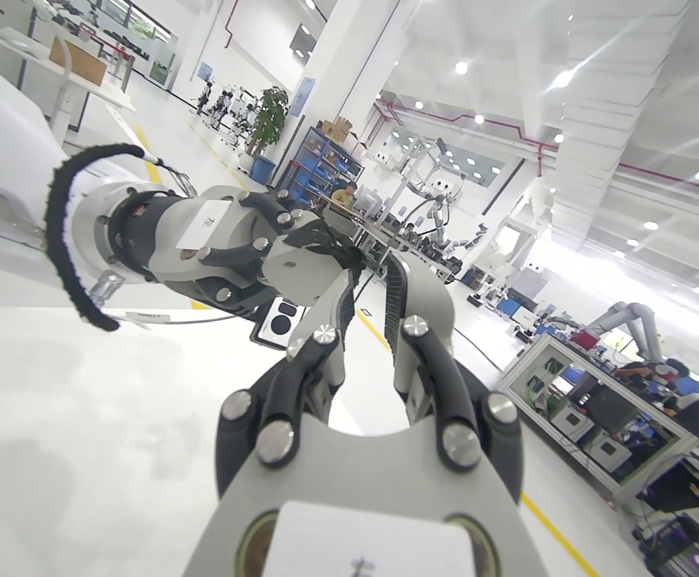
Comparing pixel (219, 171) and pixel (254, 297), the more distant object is pixel (219, 171).
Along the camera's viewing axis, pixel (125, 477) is 0.24 meters out.
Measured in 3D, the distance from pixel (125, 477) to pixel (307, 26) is 8.44 meters.
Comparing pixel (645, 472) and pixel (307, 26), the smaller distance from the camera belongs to pixel (645, 472).
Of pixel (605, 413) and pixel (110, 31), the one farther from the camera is pixel (110, 31).
